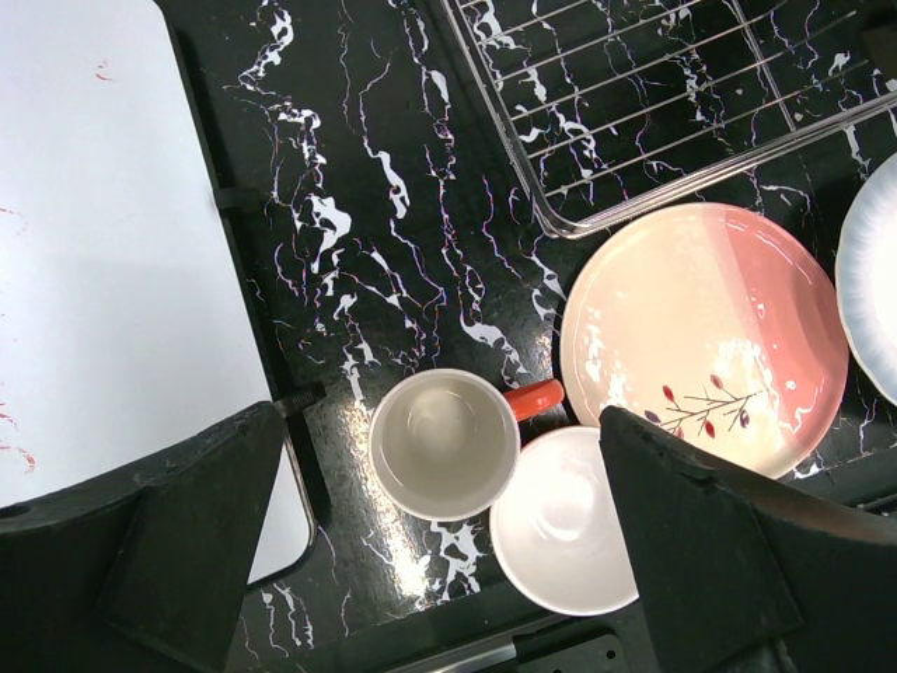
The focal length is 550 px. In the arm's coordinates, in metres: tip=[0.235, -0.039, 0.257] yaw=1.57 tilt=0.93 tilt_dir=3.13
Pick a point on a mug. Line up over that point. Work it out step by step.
Mug: pixel (443, 440)
Where the gripper would land: (441, 394)
Error right in the image ≈ 0.002 m
Error up in the image ≈ -0.028 m
Image right, in the arm's axes = (cos(yaw), sin(yaw)) = (cos(1.57), sin(1.57)) = (0.001, 1.000)
Image up, in the arm's axes = (-sin(yaw), cos(yaw)) = (-1.000, 0.001)
Move = error right × image right + error up × image up = 0.002 × (0.001, 1.000) + (-0.028) × (-1.000, 0.001) = (0.028, 0.002) m
Target = tip + move = (0.235, -0.039) + (0.028, 0.002) = (0.263, -0.037) m
Length of the move = √(0.028² + 0.002²) = 0.028 m
Lined up to begin with (within 0.02 m)? 0.028 ≥ 0.02, so no
